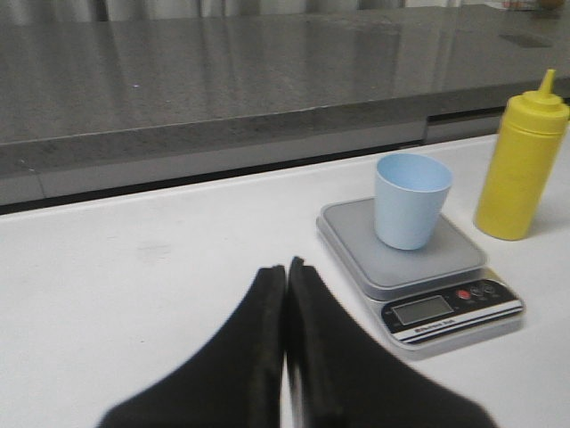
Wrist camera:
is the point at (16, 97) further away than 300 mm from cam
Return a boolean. true
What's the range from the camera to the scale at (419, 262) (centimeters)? Its depth is about 45.1 cm.
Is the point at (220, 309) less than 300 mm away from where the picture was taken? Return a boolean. false
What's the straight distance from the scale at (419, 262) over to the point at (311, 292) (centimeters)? About 37.5 cm.
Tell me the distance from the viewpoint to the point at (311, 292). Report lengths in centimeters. Around 10.3 cm.
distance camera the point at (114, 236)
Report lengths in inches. Looks like 20.9 in.
